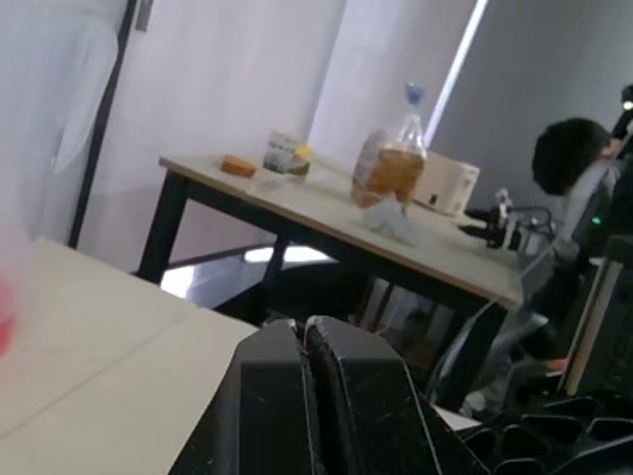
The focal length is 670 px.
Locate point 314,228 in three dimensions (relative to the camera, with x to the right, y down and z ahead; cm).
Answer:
(-0.6, -1.6, 130.0)

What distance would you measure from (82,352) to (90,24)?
0.249 meters

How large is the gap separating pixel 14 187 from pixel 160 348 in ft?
0.689

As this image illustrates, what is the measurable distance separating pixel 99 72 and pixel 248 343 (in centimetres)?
44.3

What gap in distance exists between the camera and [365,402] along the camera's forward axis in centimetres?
6.9

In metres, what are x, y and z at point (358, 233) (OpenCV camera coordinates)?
(0.079, -0.006, 1.318)

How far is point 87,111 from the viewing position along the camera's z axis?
18.94 inches

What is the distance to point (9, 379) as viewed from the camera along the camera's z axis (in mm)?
443

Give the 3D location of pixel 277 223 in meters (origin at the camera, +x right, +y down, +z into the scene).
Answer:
(-0.079, -0.027, 1.319)

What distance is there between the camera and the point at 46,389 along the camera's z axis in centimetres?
44.8

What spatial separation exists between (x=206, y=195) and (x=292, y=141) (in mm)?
368

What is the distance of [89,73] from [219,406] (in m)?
0.439

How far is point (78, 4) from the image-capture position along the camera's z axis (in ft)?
1.389

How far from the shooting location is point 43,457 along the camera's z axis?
0.378 m

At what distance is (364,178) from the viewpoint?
156.7cm

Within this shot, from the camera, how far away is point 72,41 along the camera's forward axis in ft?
1.373

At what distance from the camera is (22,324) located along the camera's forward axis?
1.721ft
